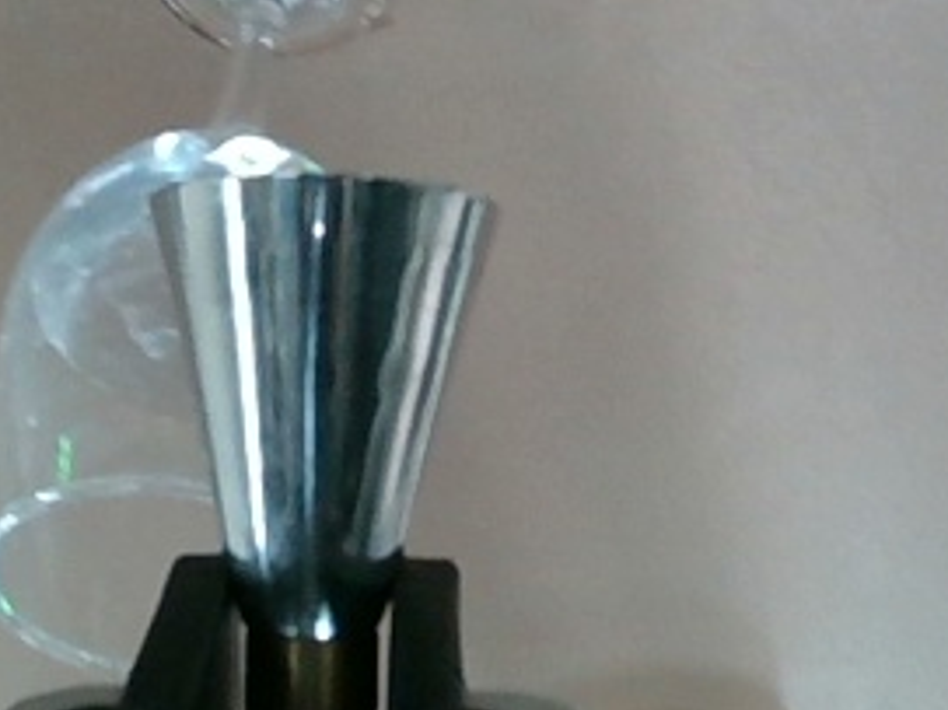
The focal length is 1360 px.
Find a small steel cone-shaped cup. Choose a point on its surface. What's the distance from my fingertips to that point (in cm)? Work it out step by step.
Where the fingertips would meet: pixel (310, 692), depth ~ 16.4 cm
Small steel cone-shaped cup: pixel (320, 285), depth ~ 14.0 cm
Forward = object depth - fingertip depth = 14.0 - 16.4 = -2.4 cm
Right of the fingertips ~ 0.3 cm
Down from the fingertips ~ -5.1 cm
Straight-line distance = sqrt(forward**2 + right**2 + down**2) = sqrt((-2.4)**2 + 0.3**2 + (-5.1)**2) = 5.6 cm
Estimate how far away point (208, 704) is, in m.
0.137
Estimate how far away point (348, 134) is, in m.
0.413
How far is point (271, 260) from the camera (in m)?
0.141
